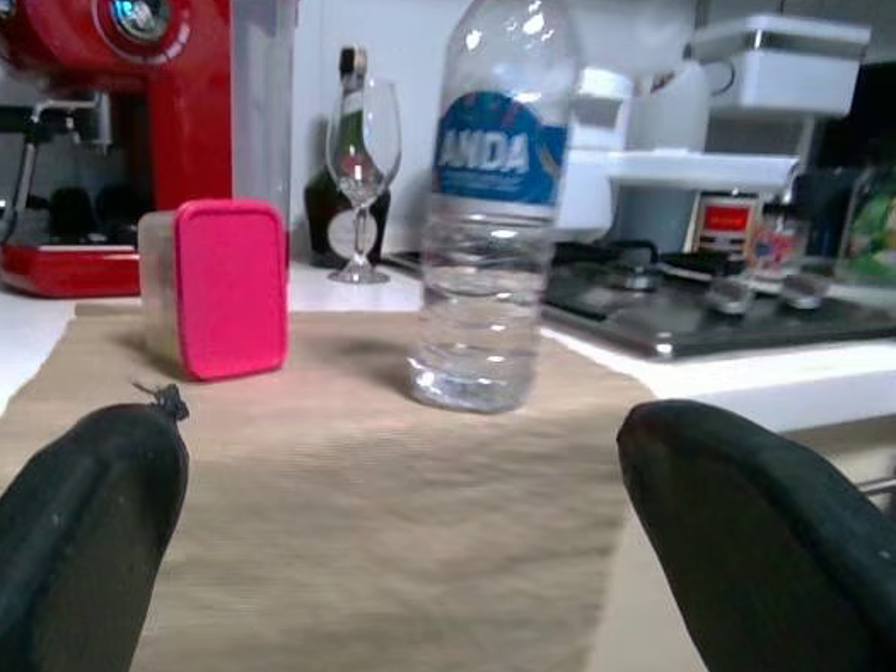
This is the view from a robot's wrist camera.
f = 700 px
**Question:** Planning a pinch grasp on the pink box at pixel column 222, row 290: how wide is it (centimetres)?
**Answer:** Roughly 8.0 centimetres.

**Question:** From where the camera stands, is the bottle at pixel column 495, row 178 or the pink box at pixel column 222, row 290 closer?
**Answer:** It's the bottle.

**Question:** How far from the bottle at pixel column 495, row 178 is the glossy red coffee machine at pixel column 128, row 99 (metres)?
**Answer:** My estimate is 0.407 metres.

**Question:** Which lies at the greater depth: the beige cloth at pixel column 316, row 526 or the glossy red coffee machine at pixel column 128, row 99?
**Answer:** The glossy red coffee machine is the more distant one.

